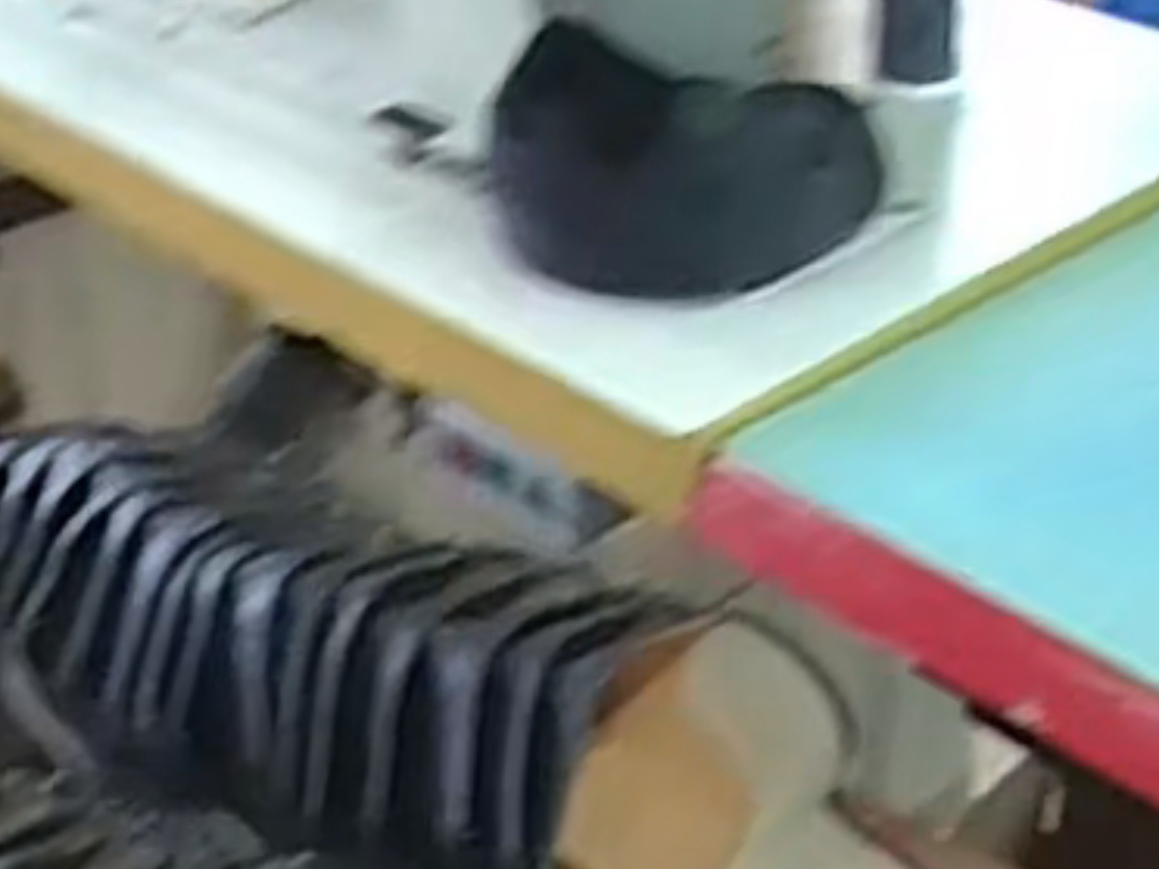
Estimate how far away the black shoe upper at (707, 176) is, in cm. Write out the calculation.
Opposite edges: (489, 118), (869, 221)
True size ~ 19.7 cm
Apparent size = sqrt((869 - 489)**2 + (221 - 118)**2) = 394 px
Focal length ~ 2000 px
Distance from the camera = focal length * true size / apparent size = 2000 * 19.7 / 394 = 100.0 cm
